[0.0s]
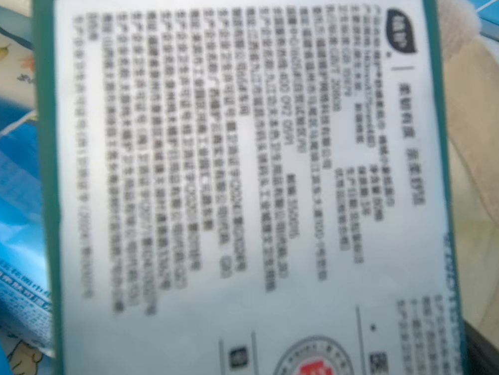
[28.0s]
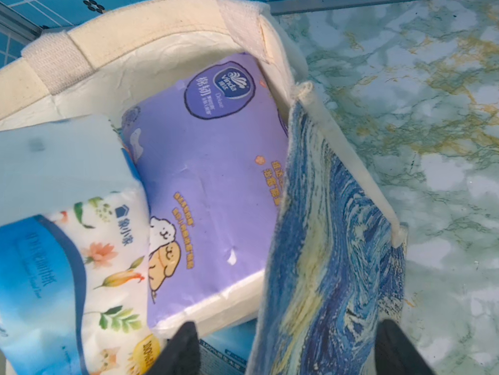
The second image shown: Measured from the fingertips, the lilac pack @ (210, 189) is 8 cm away.
